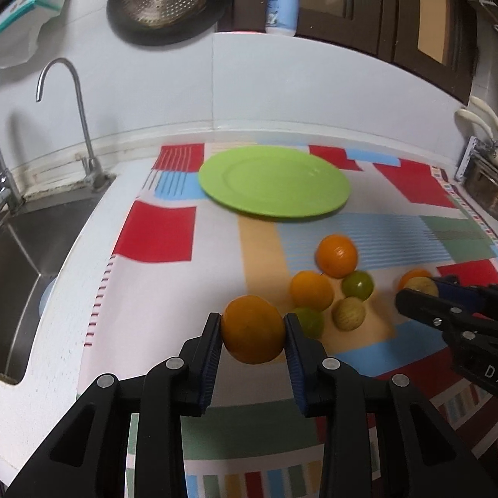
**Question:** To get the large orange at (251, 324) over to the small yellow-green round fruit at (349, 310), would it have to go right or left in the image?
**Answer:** right

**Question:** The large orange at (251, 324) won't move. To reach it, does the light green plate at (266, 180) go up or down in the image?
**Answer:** down

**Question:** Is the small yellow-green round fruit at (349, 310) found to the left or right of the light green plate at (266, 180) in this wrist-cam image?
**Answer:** right

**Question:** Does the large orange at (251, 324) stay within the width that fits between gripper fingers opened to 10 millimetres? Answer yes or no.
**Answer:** no

